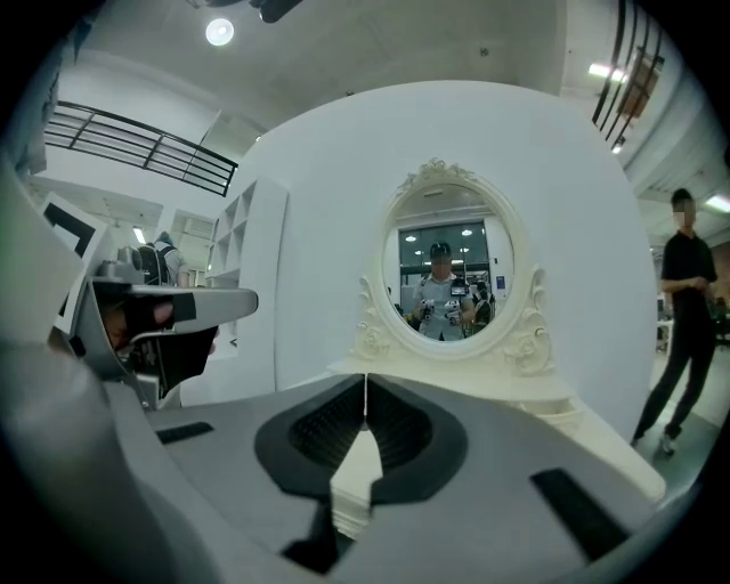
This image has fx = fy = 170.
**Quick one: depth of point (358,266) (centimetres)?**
Estimated at 69.1 cm.

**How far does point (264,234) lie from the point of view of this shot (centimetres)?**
It's roughly 93.6 cm from the lens.

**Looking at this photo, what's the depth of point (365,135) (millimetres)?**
The depth is 766 mm.

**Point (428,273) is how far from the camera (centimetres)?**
It's roughly 56.2 cm from the lens.

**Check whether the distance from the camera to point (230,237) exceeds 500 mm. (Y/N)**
Y.

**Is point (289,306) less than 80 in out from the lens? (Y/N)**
Y.

